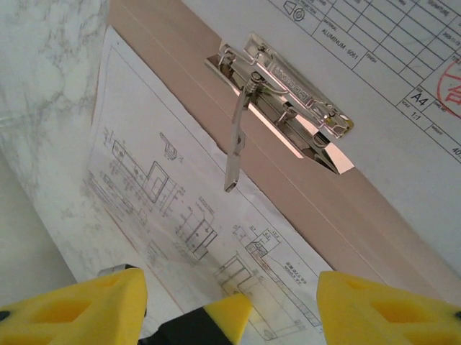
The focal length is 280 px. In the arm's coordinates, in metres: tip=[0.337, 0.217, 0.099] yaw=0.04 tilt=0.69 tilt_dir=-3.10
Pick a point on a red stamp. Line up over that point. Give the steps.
Red stamp: pixel (449, 86)
Spot straight below the gripper: (332, 191)
Offset right in the picture ~ 0.037 m
Offset up in the picture ~ 0.058 m
Picture right, in the arm's axes = (cos(yaw), sin(yaw)) = (cos(0.04), sin(0.04)) = (0.999, 0.040)
Picture up, in the arm's axes = (-sin(yaw), cos(yaw)) = (-0.040, 0.999)
Move = offset right * picture right + offset up * picture up = 0.037 * (0.999, 0.040) + 0.058 * (-0.040, 0.999) = (0.035, 0.059) m
Goal = tip + move = (0.337, 0.217) + (0.035, 0.059) = (0.372, 0.276) m
Length of the move = sqrt(0.035**2 + 0.059**2) = 0.069 m
Lined up before the move (within 0.02 m)? 0.069 >= 0.02, so no
